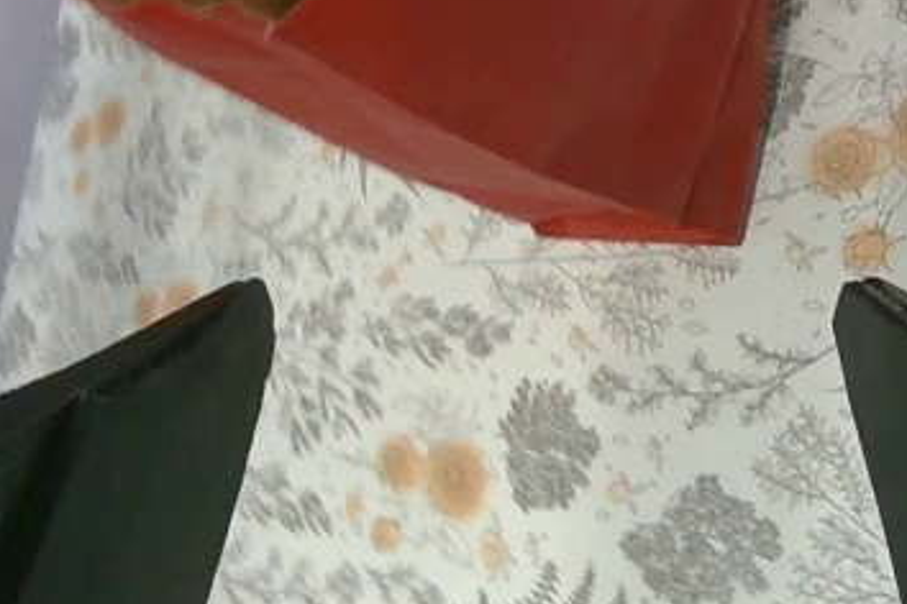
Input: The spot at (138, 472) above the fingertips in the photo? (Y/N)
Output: N
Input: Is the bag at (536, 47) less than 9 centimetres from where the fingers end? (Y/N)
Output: N
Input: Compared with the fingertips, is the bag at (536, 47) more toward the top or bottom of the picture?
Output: top
